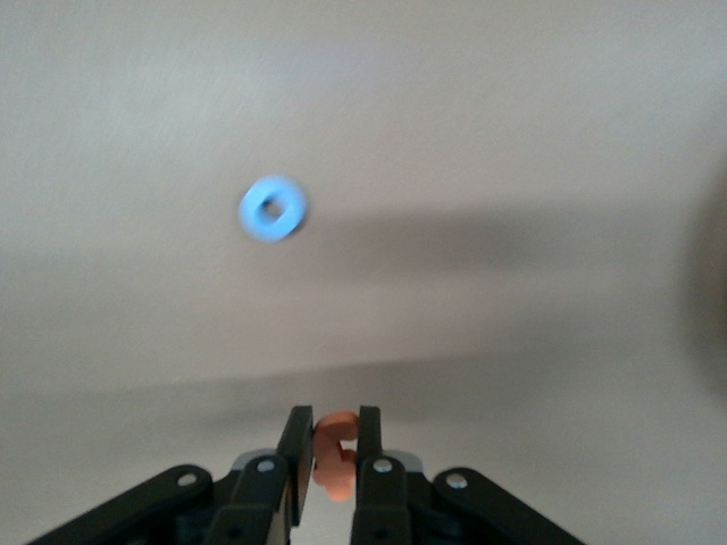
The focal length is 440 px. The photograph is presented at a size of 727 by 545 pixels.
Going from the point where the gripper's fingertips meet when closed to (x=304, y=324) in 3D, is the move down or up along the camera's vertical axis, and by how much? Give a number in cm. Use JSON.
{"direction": "up", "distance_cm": 3.6}

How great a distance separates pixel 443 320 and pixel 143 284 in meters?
0.14

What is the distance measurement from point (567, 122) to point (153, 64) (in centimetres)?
17.9

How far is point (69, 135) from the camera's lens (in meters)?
0.19

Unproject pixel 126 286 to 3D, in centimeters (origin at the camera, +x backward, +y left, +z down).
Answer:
(-20.2, 11.1, 0.6)

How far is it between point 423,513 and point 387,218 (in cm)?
12.6

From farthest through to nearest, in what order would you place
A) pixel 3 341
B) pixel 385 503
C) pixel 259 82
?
pixel 3 341
pixel 259 82
pixel 385 503

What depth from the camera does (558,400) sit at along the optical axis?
0.23 meters

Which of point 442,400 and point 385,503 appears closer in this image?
point 385,503

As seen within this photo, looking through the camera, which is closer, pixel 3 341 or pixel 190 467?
pixel 190 467

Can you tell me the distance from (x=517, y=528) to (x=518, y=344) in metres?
0.13

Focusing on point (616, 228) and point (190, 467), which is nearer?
point (190, 467)

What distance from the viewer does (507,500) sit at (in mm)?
103

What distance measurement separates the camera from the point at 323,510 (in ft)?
0.77

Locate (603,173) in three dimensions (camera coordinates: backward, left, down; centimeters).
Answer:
(-20.0, -10.9, -4.6)

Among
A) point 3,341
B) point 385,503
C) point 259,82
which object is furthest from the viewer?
point 3,341

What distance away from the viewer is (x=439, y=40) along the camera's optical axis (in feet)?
0.60

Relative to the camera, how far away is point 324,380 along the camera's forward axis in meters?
0.22

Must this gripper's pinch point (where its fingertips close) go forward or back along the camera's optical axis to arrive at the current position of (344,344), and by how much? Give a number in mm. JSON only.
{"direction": "forward", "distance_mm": 49}

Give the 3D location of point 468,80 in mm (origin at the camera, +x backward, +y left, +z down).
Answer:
(-188, -44, -84)

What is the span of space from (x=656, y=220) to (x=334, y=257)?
0.501 feet

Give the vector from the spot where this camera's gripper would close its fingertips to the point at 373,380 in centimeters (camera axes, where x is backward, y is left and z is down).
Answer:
(-5.4, -1.4, -0.7)

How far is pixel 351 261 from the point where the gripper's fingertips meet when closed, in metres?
0.08

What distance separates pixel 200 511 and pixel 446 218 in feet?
0.49

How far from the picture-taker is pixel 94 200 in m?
0.19

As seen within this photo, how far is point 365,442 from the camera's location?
133 millimetres

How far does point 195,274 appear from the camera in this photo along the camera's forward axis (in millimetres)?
202
